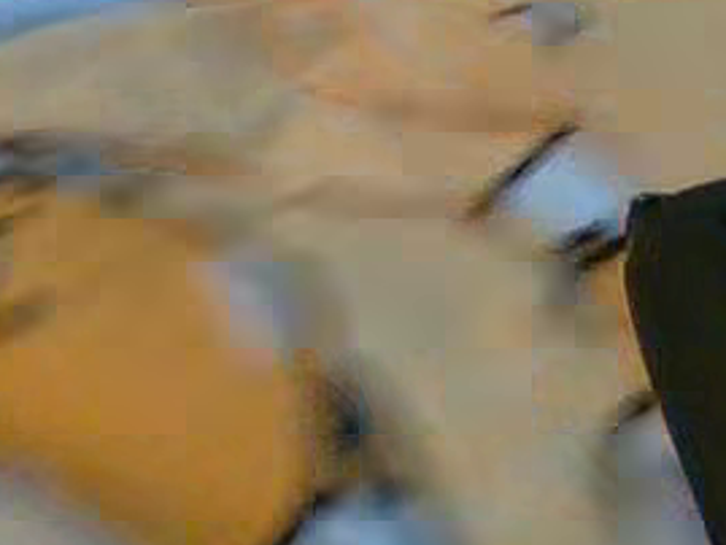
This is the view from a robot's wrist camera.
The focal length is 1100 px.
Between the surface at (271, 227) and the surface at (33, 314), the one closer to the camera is the surface at (33, 314).
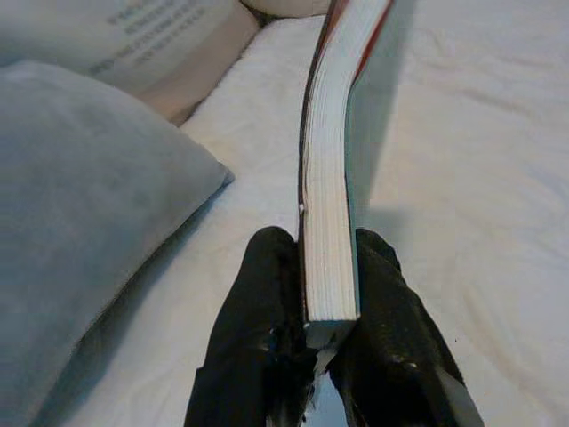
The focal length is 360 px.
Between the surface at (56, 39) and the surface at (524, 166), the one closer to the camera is the surface at (524, 166).
